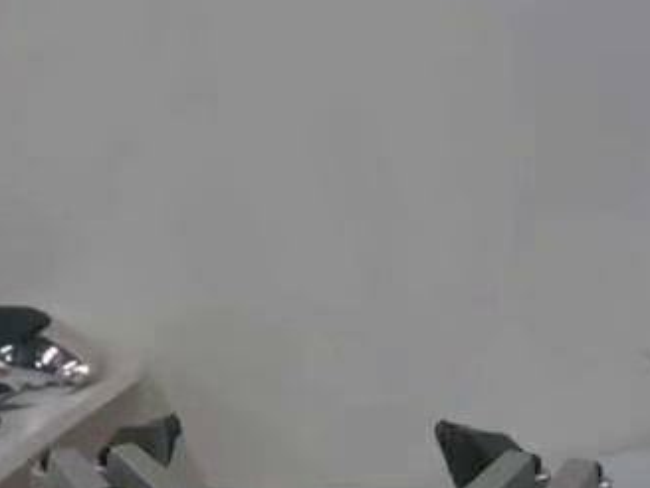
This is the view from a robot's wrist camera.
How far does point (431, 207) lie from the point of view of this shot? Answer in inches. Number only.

26.4

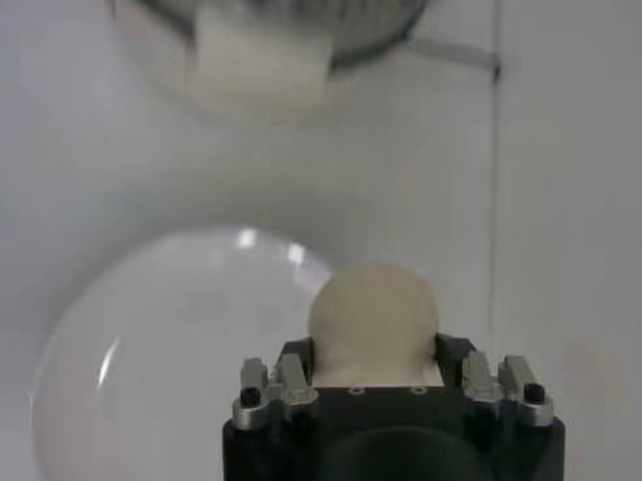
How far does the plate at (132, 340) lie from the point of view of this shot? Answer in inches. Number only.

16.2

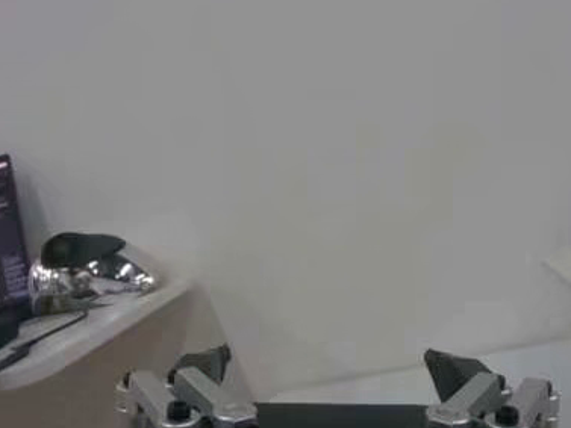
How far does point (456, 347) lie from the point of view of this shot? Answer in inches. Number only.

27.2

